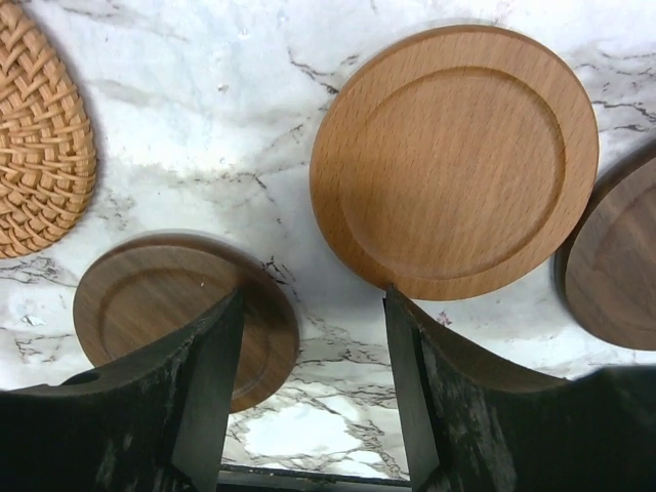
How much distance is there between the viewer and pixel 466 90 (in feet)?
0.382

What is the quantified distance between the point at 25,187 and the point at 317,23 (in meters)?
0.109

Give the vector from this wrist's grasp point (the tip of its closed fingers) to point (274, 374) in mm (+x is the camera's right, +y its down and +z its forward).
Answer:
(-18, 34, 21)

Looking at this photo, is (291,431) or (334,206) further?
(291,431)

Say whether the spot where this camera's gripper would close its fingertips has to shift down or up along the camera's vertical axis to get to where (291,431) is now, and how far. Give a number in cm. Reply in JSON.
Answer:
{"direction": "down", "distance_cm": 7.0}

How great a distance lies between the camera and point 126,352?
16.4cm

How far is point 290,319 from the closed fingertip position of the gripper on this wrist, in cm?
1.6

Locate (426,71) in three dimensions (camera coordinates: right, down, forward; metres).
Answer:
(0.027, -0.050, 0.113)

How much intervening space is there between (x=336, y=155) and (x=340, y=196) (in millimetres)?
14

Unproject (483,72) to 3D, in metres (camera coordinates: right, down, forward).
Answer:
(0.043, -0.050, 0.113)

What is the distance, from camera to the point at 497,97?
0.117m

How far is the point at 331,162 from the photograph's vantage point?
0.128 metres

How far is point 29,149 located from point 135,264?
49mm

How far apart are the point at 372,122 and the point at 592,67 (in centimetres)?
6.6

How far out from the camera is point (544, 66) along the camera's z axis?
0.110 metres

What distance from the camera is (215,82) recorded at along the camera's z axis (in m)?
0.122

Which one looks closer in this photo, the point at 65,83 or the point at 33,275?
the point at 65,83

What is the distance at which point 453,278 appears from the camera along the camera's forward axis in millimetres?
145

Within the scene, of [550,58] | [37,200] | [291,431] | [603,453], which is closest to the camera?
[603,453]

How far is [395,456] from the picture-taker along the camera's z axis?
0.205 metres

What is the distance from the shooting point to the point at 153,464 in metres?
0.074

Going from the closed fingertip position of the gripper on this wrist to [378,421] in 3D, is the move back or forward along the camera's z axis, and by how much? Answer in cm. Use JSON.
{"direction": "forward", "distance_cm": 4.3}

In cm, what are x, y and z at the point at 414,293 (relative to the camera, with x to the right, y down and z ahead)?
(3.1, 1.7, 14.9)

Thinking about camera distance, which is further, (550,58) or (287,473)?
(287,473)

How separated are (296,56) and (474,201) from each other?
72mm

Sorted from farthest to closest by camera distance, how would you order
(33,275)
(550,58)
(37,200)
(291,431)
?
(291,431)
(33,275)
(37,200)
(550,58)
